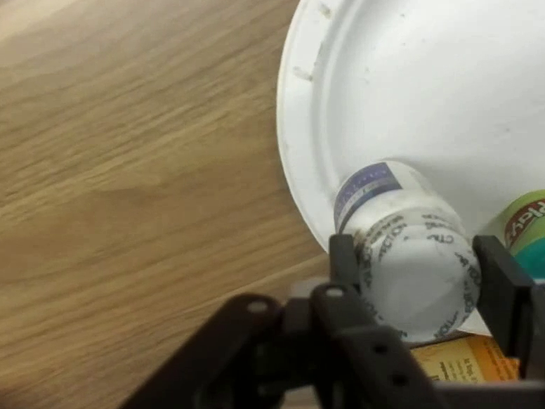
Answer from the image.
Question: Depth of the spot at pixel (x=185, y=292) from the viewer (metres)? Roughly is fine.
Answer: 0.28 m

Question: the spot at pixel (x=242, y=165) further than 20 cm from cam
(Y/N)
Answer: Y

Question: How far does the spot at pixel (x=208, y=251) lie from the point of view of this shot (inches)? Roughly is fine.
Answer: 10 in

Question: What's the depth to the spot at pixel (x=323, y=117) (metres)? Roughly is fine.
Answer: 0.22 m

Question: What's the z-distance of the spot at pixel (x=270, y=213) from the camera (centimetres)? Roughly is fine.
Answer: 25 cm

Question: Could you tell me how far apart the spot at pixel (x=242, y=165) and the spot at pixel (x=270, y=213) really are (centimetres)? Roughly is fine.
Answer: 3 cm

